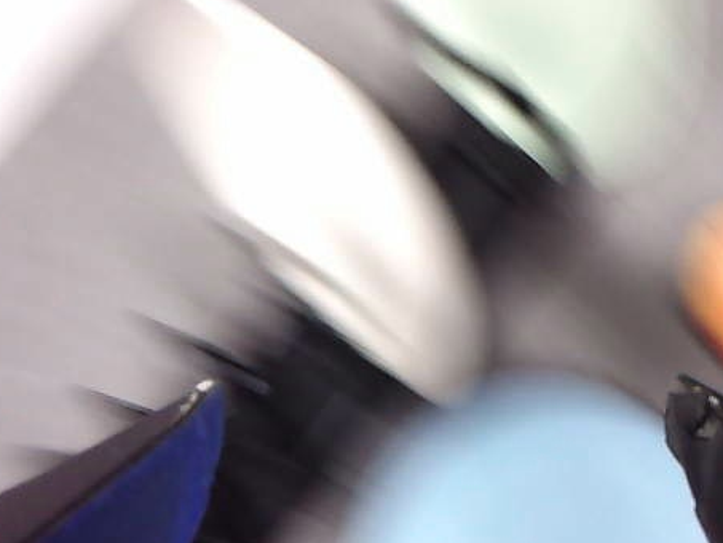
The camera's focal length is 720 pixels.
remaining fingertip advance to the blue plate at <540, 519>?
17.2 cm
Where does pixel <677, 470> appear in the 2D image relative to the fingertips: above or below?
below
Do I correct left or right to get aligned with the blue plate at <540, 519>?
right
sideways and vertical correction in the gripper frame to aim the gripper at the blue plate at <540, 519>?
4.5 cm right and 17.3 cm down
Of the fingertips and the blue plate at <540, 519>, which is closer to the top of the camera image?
the fingertips
